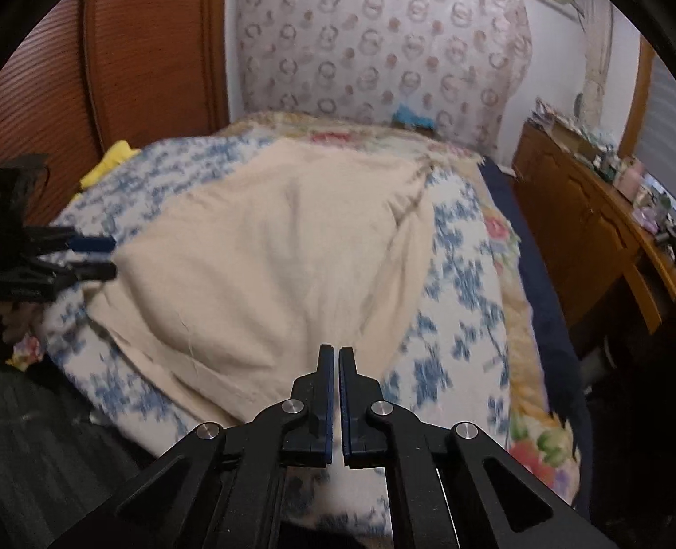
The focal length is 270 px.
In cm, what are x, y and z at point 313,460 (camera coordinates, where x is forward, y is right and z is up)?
(6.4, -0.7, -5.2)

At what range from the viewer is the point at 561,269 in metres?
1.07

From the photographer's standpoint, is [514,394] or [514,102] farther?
[514,102]

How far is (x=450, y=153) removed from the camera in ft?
4.03

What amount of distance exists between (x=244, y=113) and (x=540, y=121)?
7.983 ft

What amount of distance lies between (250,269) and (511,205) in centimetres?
110.7

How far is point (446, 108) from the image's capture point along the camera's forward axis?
1.68 metres

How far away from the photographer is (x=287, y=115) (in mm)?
1385

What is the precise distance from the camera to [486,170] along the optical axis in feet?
3.80

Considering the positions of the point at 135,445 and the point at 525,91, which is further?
the point at 525,91

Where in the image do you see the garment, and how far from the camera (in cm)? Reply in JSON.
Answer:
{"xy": [279, 263], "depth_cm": 21.2}

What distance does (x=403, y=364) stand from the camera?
7.15 inches

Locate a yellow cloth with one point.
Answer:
(111, 163)

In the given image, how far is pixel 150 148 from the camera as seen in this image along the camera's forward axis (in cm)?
46.6

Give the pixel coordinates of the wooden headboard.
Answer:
(119,76)

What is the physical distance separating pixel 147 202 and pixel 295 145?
9.59 inches

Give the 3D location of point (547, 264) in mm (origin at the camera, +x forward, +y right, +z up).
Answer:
(1225, 1191, 68)

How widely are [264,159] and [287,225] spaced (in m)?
0.19

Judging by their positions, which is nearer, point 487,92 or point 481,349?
point 481,349

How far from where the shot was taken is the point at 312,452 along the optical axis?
0.06m
